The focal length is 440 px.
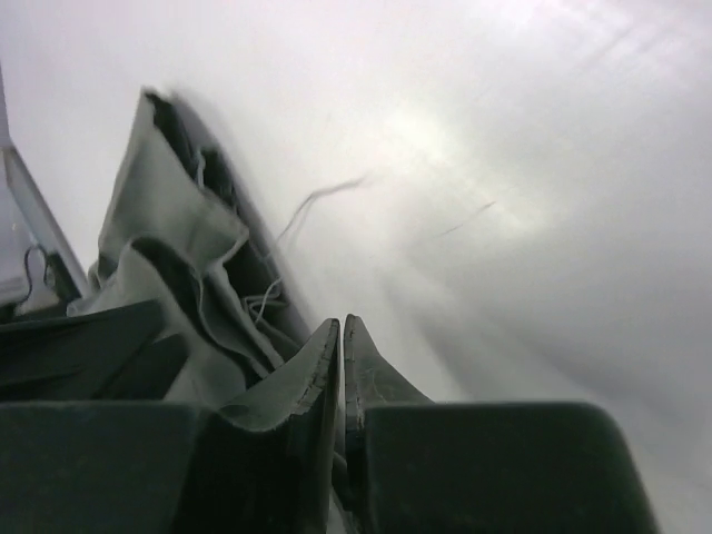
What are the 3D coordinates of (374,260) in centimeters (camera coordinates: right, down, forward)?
(0.7, -0.4, 18.3)

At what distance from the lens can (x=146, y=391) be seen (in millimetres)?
194

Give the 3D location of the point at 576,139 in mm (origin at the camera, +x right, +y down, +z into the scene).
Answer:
(59, -35, 117)

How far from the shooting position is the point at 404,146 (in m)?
0.157

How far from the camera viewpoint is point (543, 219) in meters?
0.129

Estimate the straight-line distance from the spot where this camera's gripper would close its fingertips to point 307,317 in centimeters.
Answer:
8.3

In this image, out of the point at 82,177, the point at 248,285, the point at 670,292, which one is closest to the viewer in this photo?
the point at 670,292

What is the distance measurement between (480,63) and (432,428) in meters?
0.126

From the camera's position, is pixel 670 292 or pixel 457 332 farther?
pixel 457 332

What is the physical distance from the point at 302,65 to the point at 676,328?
0.529 feet

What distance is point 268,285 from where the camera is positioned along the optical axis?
0.772 ft

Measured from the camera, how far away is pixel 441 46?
5.39 inches

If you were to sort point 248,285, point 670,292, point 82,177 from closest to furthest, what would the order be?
point 670,292 < point 248,285 < point 82,177

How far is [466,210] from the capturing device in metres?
0.147

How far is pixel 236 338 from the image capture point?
213 mm

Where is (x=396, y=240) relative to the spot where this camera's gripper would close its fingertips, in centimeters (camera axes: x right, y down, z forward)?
(2.0, -3.1, 2.3)

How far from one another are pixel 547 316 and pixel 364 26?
0.385 feet

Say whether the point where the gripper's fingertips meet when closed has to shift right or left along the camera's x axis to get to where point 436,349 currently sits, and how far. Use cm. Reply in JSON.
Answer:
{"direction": "right", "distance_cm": 3.6}

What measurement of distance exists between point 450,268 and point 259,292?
0.116m

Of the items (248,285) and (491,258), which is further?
(248,285)

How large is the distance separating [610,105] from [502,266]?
0.181ft

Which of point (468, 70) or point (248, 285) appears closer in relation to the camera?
point (468, 70)

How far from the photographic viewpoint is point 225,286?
211 millimetres

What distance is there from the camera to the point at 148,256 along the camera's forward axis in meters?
0.217

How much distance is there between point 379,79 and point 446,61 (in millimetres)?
28

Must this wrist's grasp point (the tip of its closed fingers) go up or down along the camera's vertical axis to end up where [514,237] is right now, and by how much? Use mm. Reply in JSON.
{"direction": "up", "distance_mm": 29}

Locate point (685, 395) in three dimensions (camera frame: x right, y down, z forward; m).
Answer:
(0.087, 0.033, 0.116)
